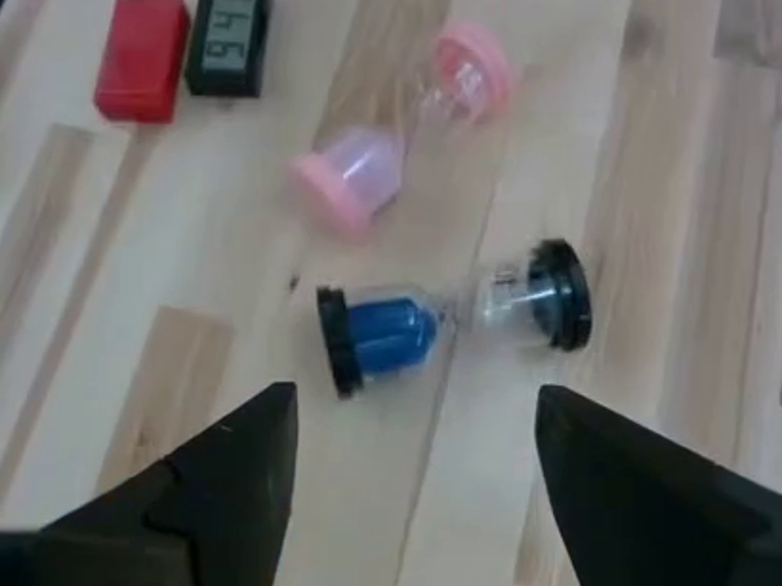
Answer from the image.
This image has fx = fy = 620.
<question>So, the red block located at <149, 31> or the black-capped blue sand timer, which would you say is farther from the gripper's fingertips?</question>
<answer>the red block</answer>
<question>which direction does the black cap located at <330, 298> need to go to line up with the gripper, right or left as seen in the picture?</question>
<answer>right</answer>
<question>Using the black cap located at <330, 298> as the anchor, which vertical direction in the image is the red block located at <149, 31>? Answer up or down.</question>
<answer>up</answer>
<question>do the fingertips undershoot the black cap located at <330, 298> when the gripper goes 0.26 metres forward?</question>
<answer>no</answer>
